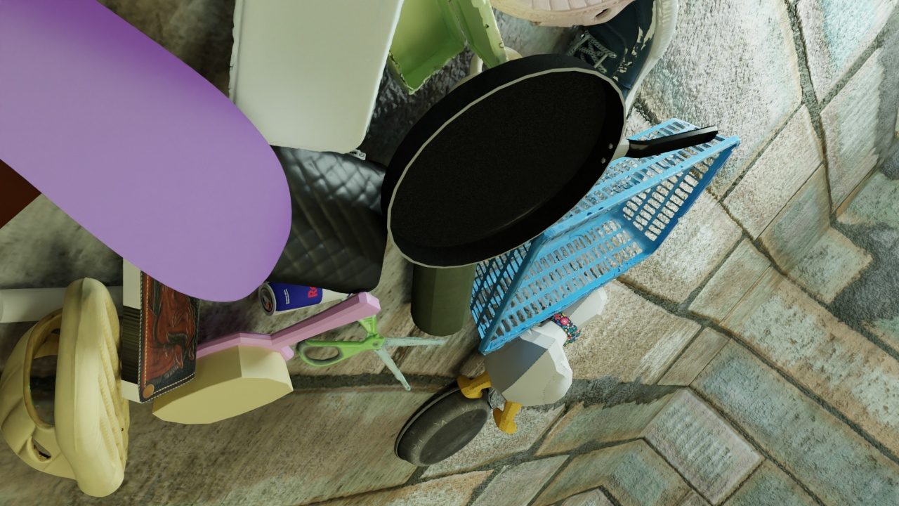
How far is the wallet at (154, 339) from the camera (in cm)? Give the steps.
Opposite edges: (142, 271), (137, 402)
True size across the view ≈ 10.1 cm
Size in the image = √((142 - 137)² + (402 - 271)²) = 131 px
Focal length ≈ 640 px
Distance from the camera = focal length × true size / size in the image = 640 × 10.1 / 131 = 49.3 cm
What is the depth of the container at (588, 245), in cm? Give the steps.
Opposite edges: (479, 334), (736, 136)
True size across the view ≈ 42.2 cm
Size in the image = √((736 - 479)² + (334 - 136)²) = 324 px
Distance from the camera = focal length × true size / size in the image = 640 × 42.2 / 324 = 83.4 cm
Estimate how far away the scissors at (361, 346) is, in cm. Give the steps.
Opposite edges: (296, 349), (444, 340)
True size across the view ≈ 16.8 cm
Size in the image = √((444 - 296)² + (349 - 340)²) = 148 px
Distance from the camera = focal length × true size / size in the image = 640 × 16.8 / 148 = 72.6 cm
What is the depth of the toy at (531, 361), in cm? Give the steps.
Opposite edges: (463, 394), (605, 291)
True size across the view ≈ 26.4 cm
Size in the image = √((605 - 463)² + (394 - 291)²) = 175 px
Distance from the camera = focal length × true size / size in the image = 640 × 26.4 / 175 = 96.5 cm
